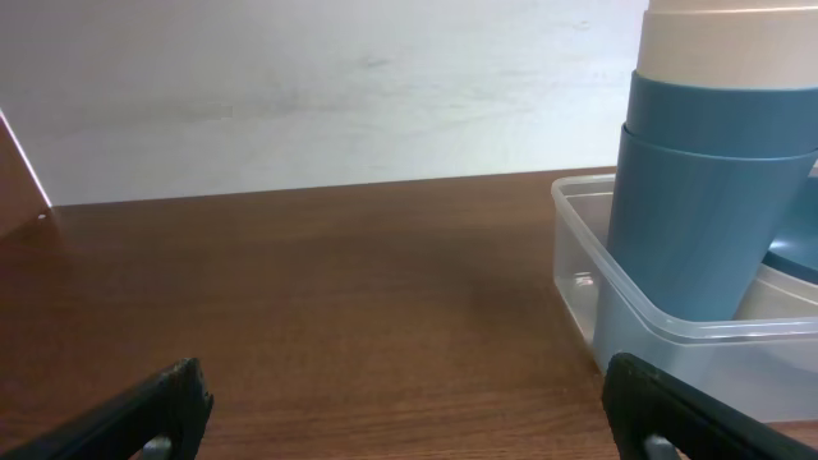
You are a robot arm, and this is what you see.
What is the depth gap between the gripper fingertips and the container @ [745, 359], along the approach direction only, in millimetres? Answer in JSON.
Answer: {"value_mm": 95}
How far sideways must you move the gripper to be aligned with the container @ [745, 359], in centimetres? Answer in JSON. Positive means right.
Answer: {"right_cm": 17.8}
